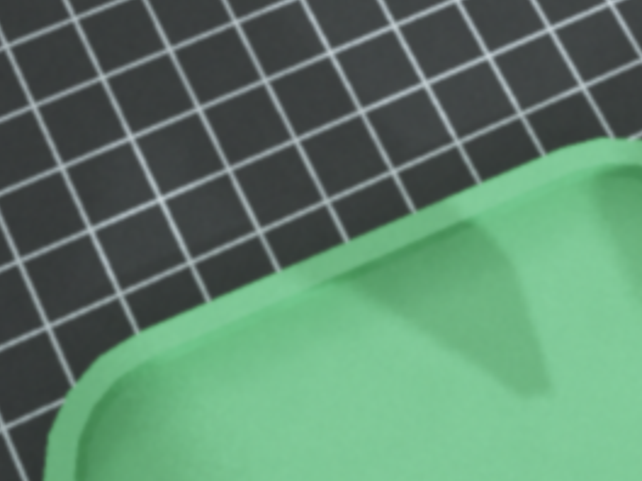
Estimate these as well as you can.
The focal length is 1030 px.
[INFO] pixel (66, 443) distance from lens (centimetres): 21
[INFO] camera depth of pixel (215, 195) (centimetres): 24
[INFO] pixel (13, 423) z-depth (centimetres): 23
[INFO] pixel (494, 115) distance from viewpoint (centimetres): 24
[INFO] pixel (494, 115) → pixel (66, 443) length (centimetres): 12
